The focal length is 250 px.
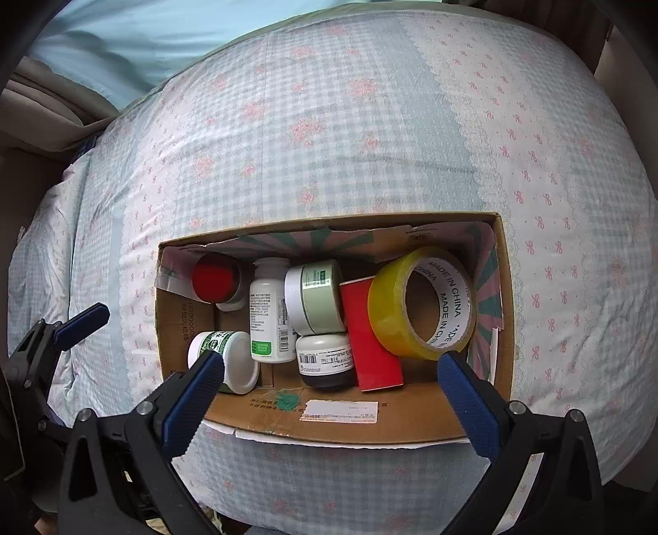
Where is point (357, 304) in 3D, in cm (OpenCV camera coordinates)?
(2.5, 2.1, 22.5)

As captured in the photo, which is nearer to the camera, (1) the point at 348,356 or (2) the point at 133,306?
(1) the point at 348,356

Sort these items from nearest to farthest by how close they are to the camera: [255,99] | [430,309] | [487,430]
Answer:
1. [487,430]
2. [430,309]
3. [255,99]

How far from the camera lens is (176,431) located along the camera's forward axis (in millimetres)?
64

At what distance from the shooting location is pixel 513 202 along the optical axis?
0.225 meters

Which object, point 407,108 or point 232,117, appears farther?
point 232,117

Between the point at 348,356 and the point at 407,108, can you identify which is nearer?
the point at 348,356

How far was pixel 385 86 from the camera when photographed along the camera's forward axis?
0.266 m

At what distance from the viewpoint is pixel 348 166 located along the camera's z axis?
0.894ft

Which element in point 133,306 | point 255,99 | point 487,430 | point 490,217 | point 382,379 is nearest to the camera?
point 487,430

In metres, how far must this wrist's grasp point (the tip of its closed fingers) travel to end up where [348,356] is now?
0.100

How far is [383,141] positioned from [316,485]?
44.4cm

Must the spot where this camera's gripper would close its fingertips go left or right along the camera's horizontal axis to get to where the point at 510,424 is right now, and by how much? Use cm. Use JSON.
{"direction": "right", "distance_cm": 6.0}

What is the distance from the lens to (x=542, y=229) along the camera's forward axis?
214 millimetres

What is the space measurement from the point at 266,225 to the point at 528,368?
1.024 feet

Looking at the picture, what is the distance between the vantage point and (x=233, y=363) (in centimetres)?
23.1

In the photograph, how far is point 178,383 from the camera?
0.270 feet

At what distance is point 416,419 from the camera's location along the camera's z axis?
0.174 meters

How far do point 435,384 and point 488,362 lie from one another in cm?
6.9

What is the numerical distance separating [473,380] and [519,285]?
207 mm

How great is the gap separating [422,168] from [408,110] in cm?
9.1

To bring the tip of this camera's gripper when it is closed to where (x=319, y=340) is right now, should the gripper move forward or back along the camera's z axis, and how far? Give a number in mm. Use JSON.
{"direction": "forward", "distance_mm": 93}

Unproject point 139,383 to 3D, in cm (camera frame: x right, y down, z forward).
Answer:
(-35.3, 19.0, 34.1)

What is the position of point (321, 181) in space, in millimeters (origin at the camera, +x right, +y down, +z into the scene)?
(-9, -117, 280)

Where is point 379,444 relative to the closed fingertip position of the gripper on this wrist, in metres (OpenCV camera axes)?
(0.036, 0.083, 0.026)

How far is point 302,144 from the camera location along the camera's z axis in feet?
0.947

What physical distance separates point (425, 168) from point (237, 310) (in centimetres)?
27.6
